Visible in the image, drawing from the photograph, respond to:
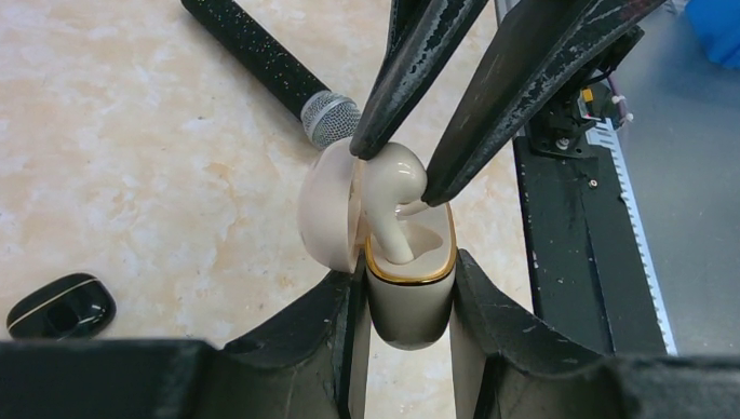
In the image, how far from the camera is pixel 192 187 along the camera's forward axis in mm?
388

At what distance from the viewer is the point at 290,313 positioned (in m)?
0.09

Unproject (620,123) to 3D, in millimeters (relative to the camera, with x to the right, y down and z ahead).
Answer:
(298, -102, 529)

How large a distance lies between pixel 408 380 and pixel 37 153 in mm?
332

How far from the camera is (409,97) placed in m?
0.09

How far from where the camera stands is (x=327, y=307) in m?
0.10

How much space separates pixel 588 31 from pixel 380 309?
74 mm

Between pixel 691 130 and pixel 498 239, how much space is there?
0.34 meters

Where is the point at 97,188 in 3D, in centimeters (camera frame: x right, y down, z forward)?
(-20.7, -1.6, 37.3)

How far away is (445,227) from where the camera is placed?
0.11 meters

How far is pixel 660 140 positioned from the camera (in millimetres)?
530

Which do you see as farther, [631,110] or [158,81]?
[631,110]

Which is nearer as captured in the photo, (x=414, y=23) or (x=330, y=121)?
(x=414, y=23)

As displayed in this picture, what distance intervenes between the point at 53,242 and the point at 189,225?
0.291 ft

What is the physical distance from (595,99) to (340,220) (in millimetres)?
546

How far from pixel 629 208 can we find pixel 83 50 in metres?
0.55

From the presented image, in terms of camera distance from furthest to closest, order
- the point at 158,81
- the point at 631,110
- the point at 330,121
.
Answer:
the point at 631,110 > the point at 158,81 > the point at 330,121

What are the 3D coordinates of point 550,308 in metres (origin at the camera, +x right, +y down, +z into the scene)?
(0.155, 0.085, 0.391)

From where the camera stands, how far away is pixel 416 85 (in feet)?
0.29

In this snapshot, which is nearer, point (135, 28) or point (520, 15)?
point (520, 15)

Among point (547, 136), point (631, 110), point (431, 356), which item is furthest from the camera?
point (631, 110)

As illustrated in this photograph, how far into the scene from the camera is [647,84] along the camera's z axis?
0.58 m

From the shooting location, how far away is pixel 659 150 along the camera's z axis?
1.710ft
